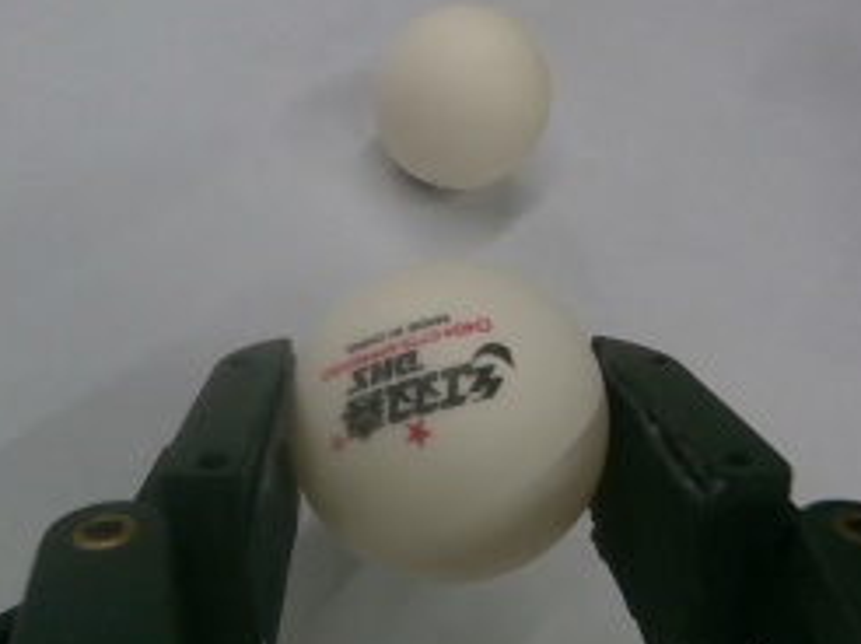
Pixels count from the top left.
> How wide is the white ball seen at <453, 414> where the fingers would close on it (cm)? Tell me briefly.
The white ball seen at <453, 414> is approximately 3 centimetres in width.
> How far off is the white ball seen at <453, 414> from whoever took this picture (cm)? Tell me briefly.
In camera coordinates, the white ball seen at <453, 414> has a depth of 7 centimetres.
